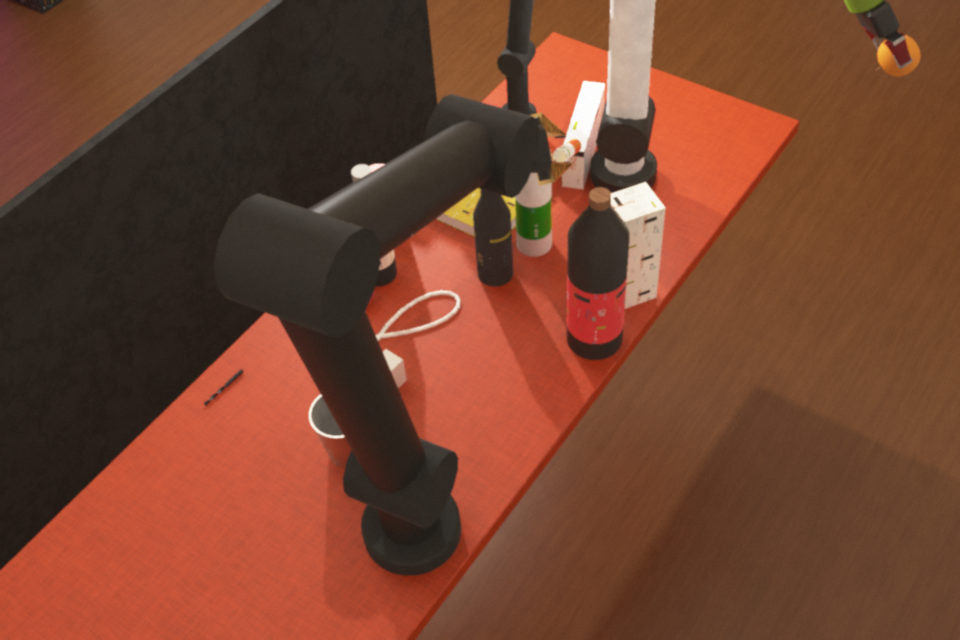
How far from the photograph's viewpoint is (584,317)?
1.685 meters

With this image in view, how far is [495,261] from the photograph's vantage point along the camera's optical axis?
5.969ft

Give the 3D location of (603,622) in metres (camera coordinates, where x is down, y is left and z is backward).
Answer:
(0.587, -0.240, -2.195)

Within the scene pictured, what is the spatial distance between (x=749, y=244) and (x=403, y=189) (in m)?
1.822

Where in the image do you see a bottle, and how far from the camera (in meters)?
[596, 279], 1.614 meters

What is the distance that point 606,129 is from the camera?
6.176 ft

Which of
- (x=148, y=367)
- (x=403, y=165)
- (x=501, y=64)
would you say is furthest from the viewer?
(x=148, y=367)

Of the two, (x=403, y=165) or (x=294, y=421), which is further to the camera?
(x=294, y=421)

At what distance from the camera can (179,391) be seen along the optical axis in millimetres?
2317

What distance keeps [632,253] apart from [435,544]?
53.7cm

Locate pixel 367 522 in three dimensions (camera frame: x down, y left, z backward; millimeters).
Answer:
(278, 154, -1552)

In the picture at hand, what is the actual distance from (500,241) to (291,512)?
530 mm

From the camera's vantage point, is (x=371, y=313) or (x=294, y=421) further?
(x=371, y=313)

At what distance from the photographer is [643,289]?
180.2cm

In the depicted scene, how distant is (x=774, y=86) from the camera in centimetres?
320.6

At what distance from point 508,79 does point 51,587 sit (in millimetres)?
1131

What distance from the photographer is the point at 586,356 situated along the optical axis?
1.754 meters

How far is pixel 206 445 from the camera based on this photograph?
1.691 m
